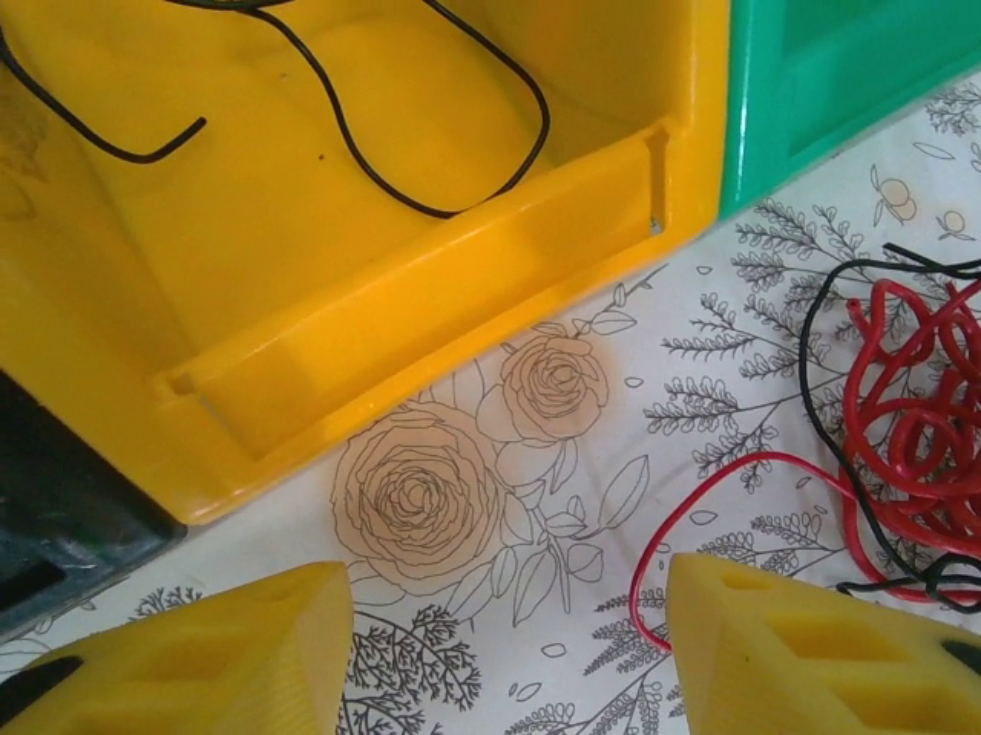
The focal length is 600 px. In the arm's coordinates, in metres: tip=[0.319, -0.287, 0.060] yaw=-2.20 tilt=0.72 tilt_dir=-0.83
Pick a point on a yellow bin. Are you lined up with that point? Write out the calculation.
Yellow bin: pixel (460, 293)
Where the gripper would land if it went straight down: (473, 566)
Error right in the picture ≈ -0.007 m
Error up in the picture ≈ 0.049 m
Picture right, in the arm's axes = (cos(yaw), sin(yaw)) = (cos(-2.20), sin(-2.20)) = (-0.589, -0.808)
Picture up, in the arm's axes = (-sin(yaw), cos(yaw)) = (0.808, -0.589)
Move = error right × picture right + error up × picture up = -0.007 × (-0.589, -0.808) + 0.049 × (0.808, -0.589) = (0.044, -0.023) m
New position = tip + move = (0.319, -0.287) + (0.044, -0.023) = (0.363, -0.310) m
Length of the move = √(0.044² + (-0.023)²) = 0.050 m
Lined up (within 0.02 m)? 0.050 ≥ 0.02, so no
